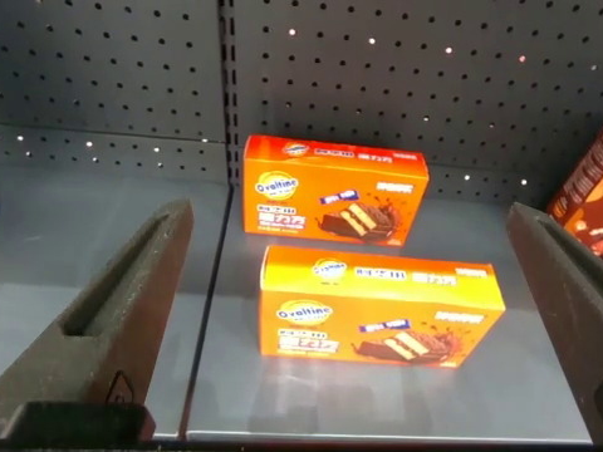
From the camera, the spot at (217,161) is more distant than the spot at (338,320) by 0.170 m.
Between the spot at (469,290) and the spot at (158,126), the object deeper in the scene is the spot at (158,126).
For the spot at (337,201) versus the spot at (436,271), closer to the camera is the spot at (436,271).
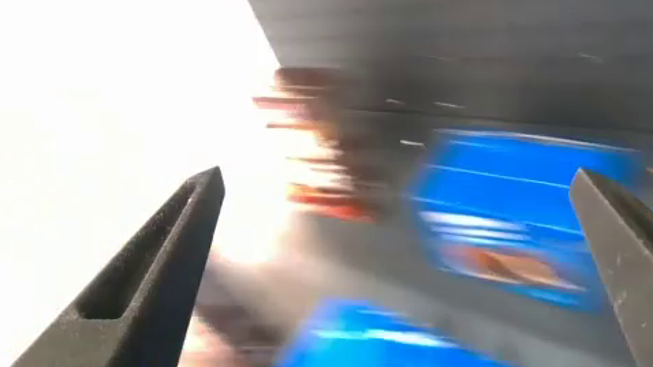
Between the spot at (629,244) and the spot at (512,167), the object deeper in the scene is the spot at (512,167).
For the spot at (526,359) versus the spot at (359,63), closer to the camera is the spot at (526,359).
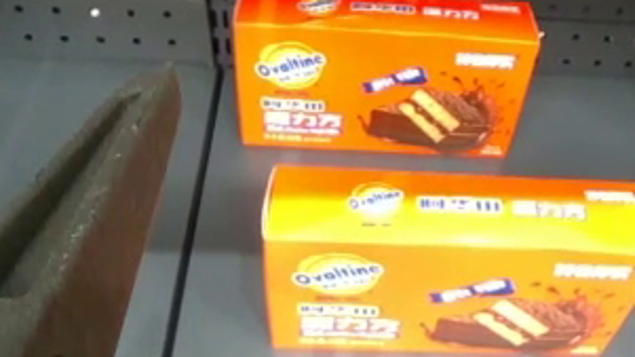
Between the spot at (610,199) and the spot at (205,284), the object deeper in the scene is the spot at (205,284).
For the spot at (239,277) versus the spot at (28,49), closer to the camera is the spot at (239,277).
